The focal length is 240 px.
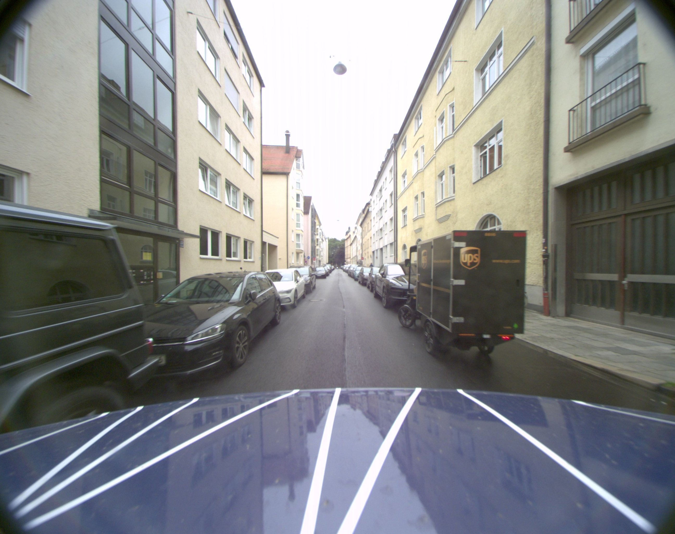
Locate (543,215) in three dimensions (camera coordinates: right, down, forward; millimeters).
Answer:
(5885, -1559, 6823)

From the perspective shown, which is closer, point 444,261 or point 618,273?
point 444,261

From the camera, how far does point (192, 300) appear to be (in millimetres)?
5091

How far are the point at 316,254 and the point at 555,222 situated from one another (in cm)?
4723

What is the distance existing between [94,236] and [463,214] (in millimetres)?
13061

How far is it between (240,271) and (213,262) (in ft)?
5.07

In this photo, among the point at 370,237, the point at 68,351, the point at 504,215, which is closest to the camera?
the point at 68,351

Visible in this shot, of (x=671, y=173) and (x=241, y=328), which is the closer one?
(x=241, y=328)

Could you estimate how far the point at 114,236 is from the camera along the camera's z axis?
234 inches

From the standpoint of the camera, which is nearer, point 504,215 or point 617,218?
point 617,218

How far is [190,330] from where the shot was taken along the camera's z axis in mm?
3280

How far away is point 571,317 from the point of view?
6.42 meters

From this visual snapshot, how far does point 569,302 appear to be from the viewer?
21.0 ft

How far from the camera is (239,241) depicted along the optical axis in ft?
44.5

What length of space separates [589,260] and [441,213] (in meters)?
7.82

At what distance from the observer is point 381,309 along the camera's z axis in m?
8.89

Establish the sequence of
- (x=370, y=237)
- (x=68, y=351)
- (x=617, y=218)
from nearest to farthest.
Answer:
1. (x=68, y=351)
2. (x=617, y=218)
3. (x=370, y=237)

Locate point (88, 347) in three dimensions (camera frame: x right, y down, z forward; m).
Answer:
(-1.83, 0.57, 1.73)

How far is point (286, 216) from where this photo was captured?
90.9 ft

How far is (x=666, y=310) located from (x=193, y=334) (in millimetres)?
8380

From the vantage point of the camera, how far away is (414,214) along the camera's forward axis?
18292 millimetres

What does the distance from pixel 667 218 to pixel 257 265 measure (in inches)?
663

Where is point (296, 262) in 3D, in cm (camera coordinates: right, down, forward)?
(-570, -88, 3168)
